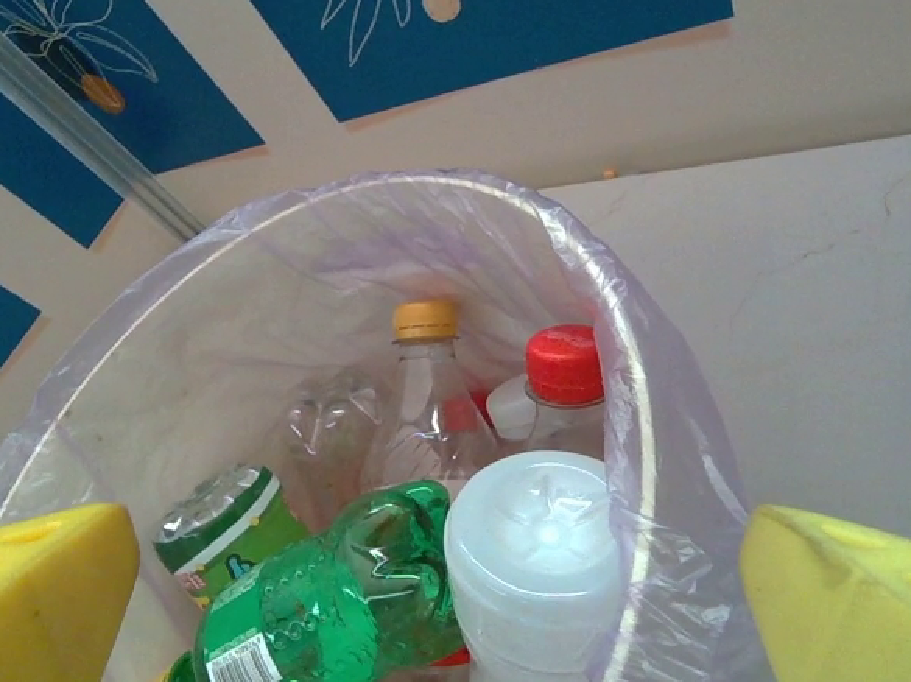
If the green-labelled bottle at (x=351, y=606) tows the white bottle at (x=531, y=547) behind it, which way is the pair heading in the image, right or left?
1: right
2: left
Answer: 2
If a spotlight sweeping sideways lit the white bottle at (x=531, y=547) first and then the green-labelled bottle at (x=351, y=606), which way was it moving, left or right?
1: right
2: left
Answer: 2
